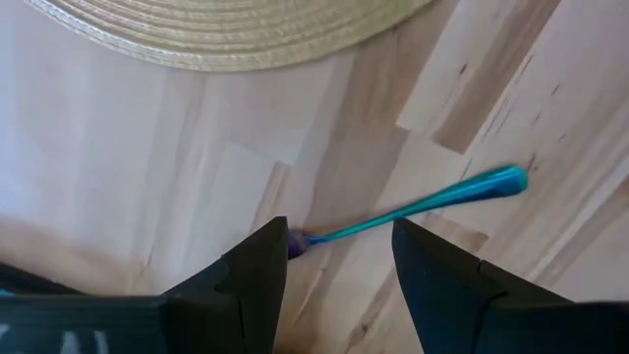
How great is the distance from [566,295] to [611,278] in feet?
0.089

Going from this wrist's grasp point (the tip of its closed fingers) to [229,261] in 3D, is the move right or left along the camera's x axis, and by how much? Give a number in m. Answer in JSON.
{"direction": "left", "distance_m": 0.030}

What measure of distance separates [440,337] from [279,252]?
1.80 inches

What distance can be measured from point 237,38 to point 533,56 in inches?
5.95

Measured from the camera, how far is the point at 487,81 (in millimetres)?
164

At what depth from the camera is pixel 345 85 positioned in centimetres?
17.1

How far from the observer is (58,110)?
0.627ft

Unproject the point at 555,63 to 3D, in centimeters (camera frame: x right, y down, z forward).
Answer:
(12.0, -5.9, 15.8)

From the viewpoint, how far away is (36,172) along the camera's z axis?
0.208m

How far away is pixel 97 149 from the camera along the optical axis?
0.651 feet

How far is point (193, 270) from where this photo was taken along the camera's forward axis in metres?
0.226

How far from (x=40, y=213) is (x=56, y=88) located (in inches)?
3.68

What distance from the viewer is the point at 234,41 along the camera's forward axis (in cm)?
16.7

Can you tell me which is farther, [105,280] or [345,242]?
[105,280]

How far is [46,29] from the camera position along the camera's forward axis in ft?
0.572

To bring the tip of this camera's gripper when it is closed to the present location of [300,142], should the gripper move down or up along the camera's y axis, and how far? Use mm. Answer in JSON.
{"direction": "up", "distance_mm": 41}

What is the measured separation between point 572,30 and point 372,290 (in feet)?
0.600

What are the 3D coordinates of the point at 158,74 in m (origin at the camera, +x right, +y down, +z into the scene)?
(-0.089, -0.060, 0.178)

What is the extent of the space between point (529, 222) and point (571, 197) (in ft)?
0.086

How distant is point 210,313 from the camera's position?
4.4 cm

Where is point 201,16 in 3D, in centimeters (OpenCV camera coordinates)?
(-6.0, -8.5, 16.4)

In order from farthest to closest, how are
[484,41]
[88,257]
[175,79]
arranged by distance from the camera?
[88,257]
[175,79]
[484,41]

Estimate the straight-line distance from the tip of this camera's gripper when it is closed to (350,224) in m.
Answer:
0.093

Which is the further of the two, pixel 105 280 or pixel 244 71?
pixel 105 280

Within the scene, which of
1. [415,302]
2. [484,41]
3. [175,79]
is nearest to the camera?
[415,302]

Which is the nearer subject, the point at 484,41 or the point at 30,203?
the point at 484,41

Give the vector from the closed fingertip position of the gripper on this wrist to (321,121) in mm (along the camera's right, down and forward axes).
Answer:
(-7, -52, 70)
